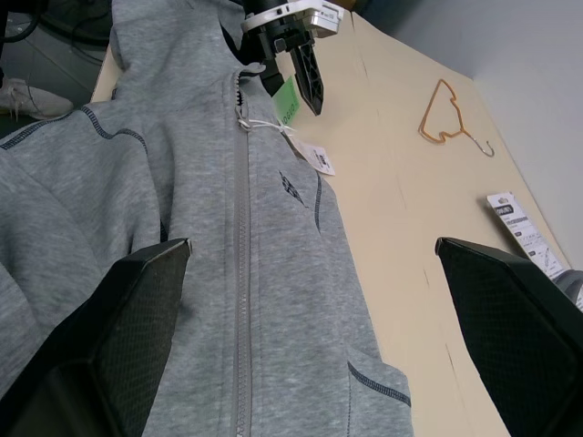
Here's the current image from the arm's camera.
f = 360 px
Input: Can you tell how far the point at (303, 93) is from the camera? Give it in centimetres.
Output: Roughly 42.1 centimetres
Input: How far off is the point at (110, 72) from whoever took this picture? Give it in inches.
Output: Roughly 14.5 inches
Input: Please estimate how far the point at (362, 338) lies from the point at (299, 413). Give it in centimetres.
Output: Roughly 10.2 centimetres
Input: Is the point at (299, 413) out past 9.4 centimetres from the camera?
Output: Yes
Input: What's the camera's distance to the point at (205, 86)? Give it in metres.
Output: Roughly 0.338 metres
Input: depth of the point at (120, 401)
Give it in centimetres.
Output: Roughly 6.2 centimetres
